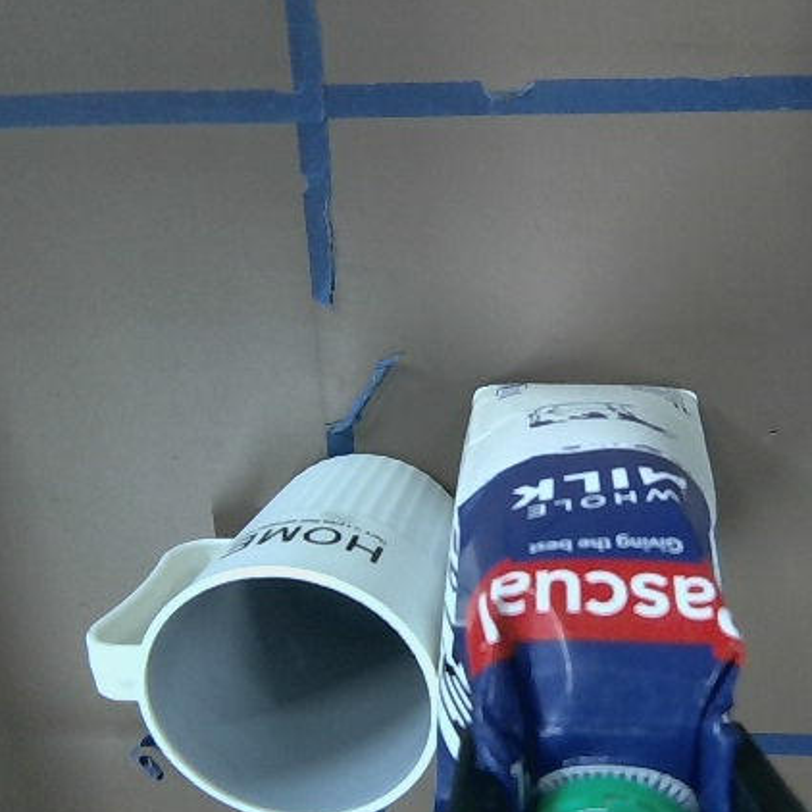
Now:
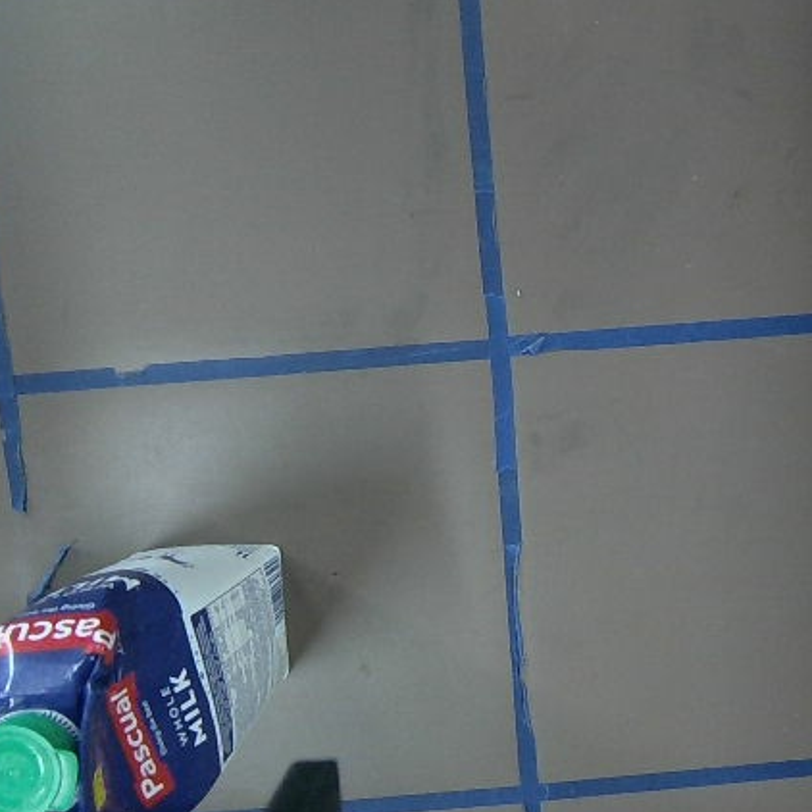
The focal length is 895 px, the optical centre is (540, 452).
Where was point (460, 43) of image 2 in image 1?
out of view
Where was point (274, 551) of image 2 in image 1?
[692, 398]
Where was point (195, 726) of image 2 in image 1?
hidden
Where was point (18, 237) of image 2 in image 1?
out of view
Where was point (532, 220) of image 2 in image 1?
out of view
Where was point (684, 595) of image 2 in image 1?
out of view
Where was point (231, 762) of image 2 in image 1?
hidden
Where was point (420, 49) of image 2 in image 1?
out of view
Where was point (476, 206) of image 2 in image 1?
out of view
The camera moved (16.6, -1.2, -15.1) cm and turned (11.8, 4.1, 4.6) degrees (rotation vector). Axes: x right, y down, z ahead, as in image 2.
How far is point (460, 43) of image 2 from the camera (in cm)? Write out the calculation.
Same point in image 1: out of view, so can't triangulate
Estimated depth ~ 42.9 cm
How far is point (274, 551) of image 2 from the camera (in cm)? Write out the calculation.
Same point in image 1: (692, 398)
Lens distortion: small
With the camera's turn undone = (692, 398) rotated by (-11.8, -4.1, -4.6) degrees = (630, 573)
Parallax in x = 630 - 274 = 356 px
Pixels from centre = 630 - 540 = 90 px
Depth = (focal length * move right - pixels from centre * move ahead) / parallax = (895 * 16.6 - 90 * (-15.1)) / 356 = (14857 - (-1359)) / 356 = 16216 / 356 = 45.6 cm
